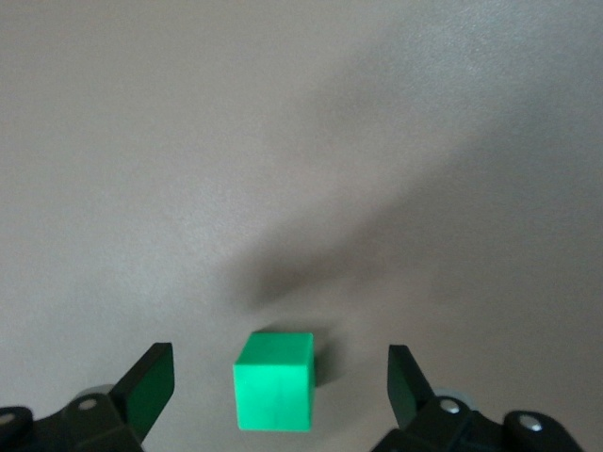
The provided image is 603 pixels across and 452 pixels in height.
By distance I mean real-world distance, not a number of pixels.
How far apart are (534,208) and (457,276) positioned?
5.2 cm

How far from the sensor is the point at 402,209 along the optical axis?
7.62 inches

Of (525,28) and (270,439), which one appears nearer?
(525,28)

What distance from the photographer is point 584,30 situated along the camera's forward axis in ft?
0.566

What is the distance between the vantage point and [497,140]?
0.602 feet

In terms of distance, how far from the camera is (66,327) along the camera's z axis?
8.79 inches

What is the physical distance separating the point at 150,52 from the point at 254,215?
103 mm

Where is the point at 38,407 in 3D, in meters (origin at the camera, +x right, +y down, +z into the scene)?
(-0.172, 0.115, 0.234)

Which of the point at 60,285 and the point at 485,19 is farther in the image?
the point at 60,285

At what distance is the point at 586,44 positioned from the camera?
0.173 m

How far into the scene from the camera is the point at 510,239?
0.624 feet

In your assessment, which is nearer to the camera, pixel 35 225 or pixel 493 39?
pixel 493 39

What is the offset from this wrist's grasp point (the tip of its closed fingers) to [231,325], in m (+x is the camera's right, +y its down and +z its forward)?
(-0.032, -0.007, 0.048)

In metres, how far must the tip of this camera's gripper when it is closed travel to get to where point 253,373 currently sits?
0.024

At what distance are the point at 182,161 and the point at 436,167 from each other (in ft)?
0.448

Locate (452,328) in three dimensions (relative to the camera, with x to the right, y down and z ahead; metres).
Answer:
(0.082, 0.054, 0.200)

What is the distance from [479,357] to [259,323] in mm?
124

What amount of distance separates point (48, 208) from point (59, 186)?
0.015 metres

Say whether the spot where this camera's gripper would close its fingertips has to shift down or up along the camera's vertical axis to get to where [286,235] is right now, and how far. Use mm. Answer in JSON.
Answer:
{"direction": "up", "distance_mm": 59}

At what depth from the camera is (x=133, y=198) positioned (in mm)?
207

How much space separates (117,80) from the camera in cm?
19.8

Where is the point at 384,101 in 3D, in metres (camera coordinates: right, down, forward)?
(0.041, -0.066, 0.186)

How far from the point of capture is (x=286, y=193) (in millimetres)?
198

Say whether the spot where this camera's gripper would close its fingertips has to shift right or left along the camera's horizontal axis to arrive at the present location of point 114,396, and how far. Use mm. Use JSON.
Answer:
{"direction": "left", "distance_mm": 50}

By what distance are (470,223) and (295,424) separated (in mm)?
136
